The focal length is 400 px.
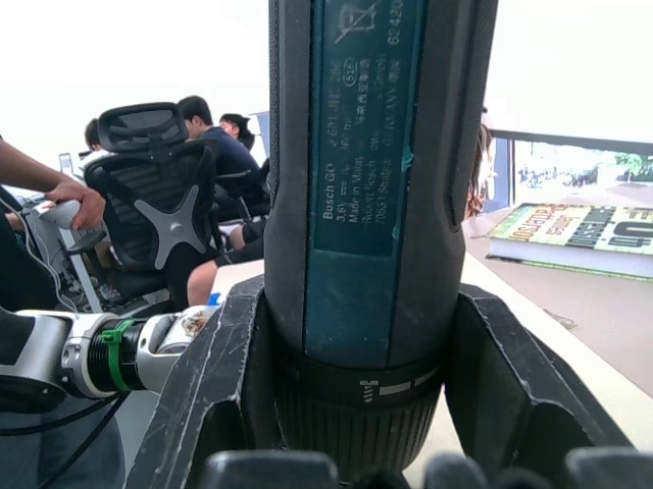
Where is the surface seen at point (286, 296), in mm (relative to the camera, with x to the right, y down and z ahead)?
(-7, 9, 71)

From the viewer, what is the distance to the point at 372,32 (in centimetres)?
5.6

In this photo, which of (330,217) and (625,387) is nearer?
(330,217)

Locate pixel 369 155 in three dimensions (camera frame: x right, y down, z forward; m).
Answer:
(0.006, -0.013, 0.061)

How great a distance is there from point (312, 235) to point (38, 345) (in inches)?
13.09

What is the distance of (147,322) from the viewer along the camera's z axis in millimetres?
313

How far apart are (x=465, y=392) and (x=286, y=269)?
41mm

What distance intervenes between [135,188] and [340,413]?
56.96 inches

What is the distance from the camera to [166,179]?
4.571ft

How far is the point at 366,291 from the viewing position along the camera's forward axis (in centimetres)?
6.6

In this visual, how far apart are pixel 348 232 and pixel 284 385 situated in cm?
3.6

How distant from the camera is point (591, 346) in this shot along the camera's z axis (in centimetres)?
35.9

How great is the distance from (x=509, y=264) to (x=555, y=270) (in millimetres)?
56

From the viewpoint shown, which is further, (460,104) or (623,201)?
(623,201)

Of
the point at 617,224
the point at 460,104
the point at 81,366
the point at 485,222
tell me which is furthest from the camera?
the point at 485,222

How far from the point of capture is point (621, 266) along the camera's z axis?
1.499 ft

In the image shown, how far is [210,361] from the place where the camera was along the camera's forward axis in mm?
62

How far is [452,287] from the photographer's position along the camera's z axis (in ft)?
0.236

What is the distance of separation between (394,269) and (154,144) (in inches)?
56.63

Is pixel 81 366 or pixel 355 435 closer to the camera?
pixel 355 435

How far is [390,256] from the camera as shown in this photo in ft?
0.210

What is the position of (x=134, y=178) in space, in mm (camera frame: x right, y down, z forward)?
(-648, -221, 1337)

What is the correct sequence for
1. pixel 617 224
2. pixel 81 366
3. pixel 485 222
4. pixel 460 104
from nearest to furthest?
pixel 460 104 → pixel 81 366 → pixel 617 224 → pixel 485 222
